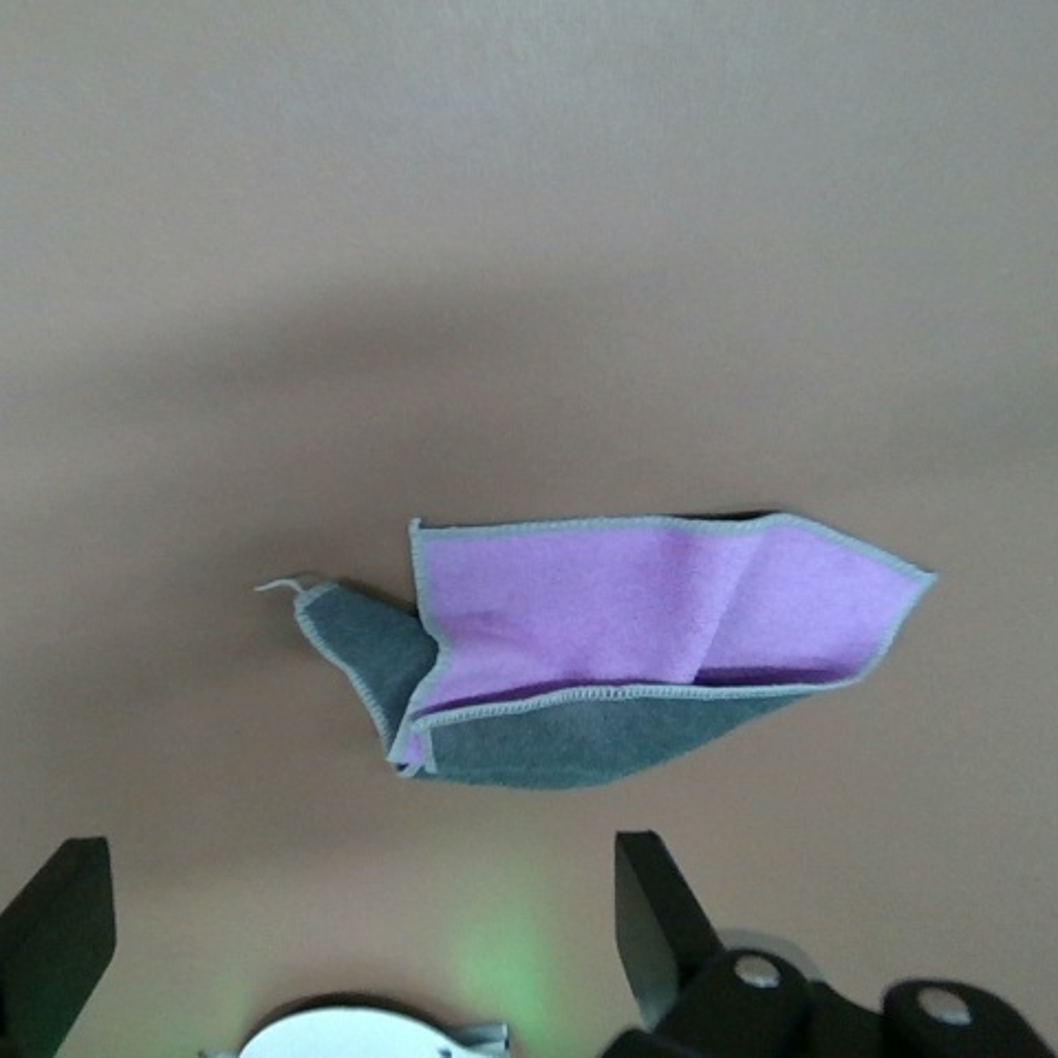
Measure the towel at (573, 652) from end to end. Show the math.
Real size ≈ 25.1 cm
Edge pixels: (328, 657), (887, 647)
Apparent size = √((887 − 328)² + (657 − 647)²) = 559 px
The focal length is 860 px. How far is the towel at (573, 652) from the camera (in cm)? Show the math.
Depth = focal length × real size / apparent size = 860 × 25.1 / 559 = 38.6 cm
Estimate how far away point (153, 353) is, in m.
0.34
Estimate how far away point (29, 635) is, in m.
0.40
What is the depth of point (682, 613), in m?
0.37
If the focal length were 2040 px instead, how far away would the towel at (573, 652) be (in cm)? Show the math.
Depth = focal length × real size / apparent size = 2040 × 25.1 / 559 = 91.6 cm
